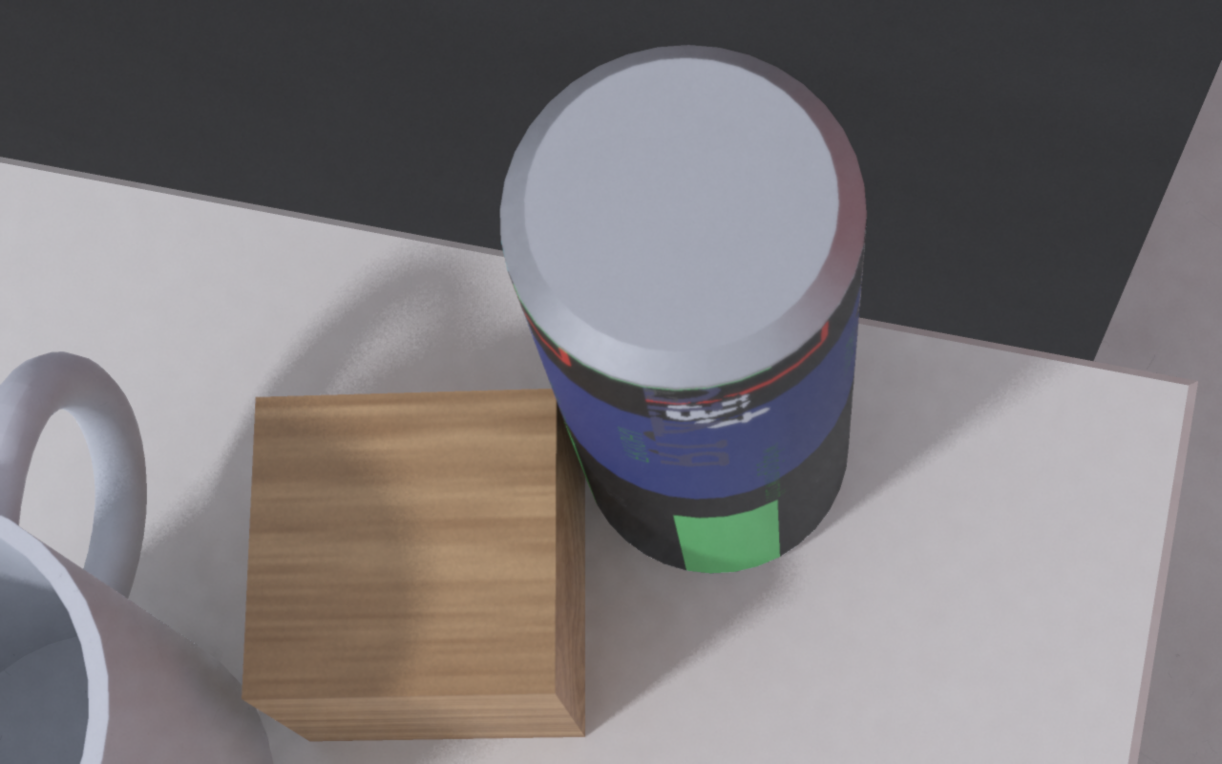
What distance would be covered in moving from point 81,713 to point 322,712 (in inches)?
2.55

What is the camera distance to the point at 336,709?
386 millimetres

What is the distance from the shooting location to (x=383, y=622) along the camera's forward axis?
0.377 metres

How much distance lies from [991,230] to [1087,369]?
336 mm

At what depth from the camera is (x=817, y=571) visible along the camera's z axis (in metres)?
0.428

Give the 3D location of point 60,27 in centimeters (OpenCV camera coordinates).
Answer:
(-19.8, -12.8, 78.1)

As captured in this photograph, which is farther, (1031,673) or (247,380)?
(247,380)

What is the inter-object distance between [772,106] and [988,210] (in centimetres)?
44.9

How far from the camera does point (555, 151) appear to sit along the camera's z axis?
313mm

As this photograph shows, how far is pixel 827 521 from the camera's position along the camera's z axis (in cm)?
43.1

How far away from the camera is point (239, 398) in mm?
449

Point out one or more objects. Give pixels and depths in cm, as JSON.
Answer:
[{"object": "cube", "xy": [416, 566], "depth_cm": 37.9}]

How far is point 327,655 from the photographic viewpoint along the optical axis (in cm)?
37.6

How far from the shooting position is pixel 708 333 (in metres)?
0.303

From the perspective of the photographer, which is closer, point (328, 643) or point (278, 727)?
point (328, 643)

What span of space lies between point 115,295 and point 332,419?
0.092 meters

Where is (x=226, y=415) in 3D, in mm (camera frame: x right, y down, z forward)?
(-79, 7, 448)

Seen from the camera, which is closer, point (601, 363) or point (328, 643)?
point (601, 363)
